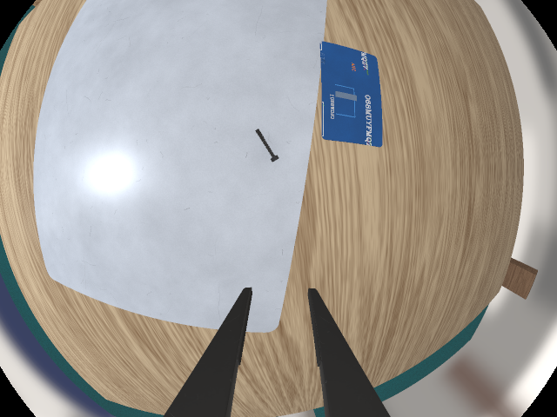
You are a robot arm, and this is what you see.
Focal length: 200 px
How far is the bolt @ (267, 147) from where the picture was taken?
approximately 12.6 cm
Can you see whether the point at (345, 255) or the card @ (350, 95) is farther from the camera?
the point at (345, 255)
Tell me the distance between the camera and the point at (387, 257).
approximately 16.5 cm
